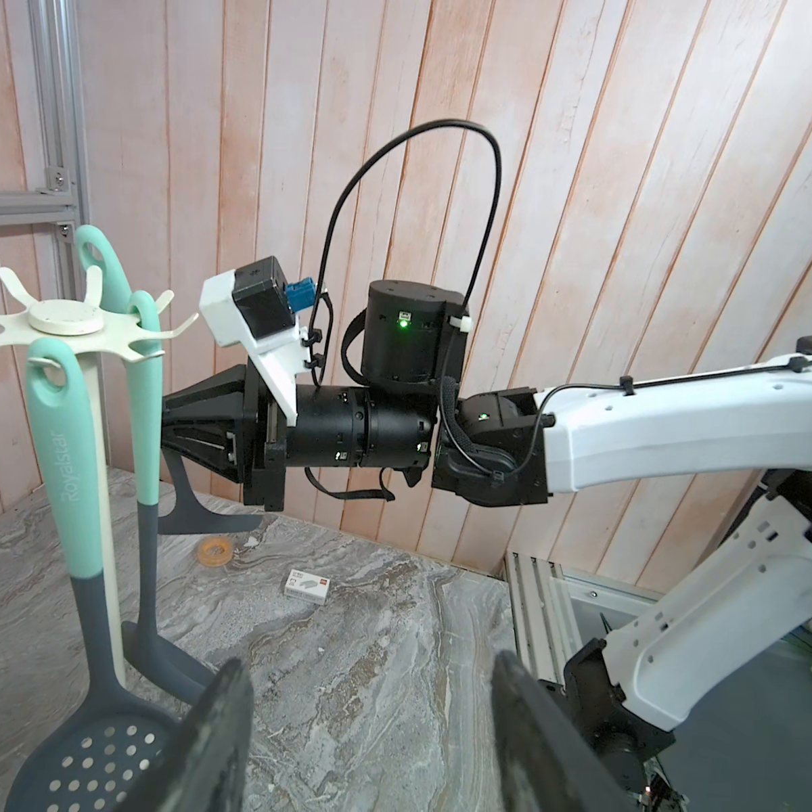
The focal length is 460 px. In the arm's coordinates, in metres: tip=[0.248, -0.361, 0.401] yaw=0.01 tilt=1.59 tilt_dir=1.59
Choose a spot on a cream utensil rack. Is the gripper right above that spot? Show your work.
Cream utensil rack: at (63, 316)
Spot straight below the gripper: below the image
Gap right in the image ~ -0.133 m
Gap up in the image ~ 0.122 m
Image right, in the arm's axes = (cos(yaw), sin(yaw)) = (cos(0.01), sin(0.01)) = (1.000, 0.010)
Image up, in the arm's axes = (-sin(yaw), cos(yaw)) = (-0.010, 1.000)
Move = gap right * image right + gap up * image up = -0.133 * (1.000, 0.010) + 0.122 * (-0.010, 1.000) = (-0.134, 0.121) m
Target = tip + move = (0.248, -0.361) + (-0.134, 0.121) = (0.114, -0.240) m
Length of the move = sqrt((-0.134)**2 + 0.121**2) = 0.181 m
Lined up (within 0.02 m)? 0.181 >= 0.02, so no
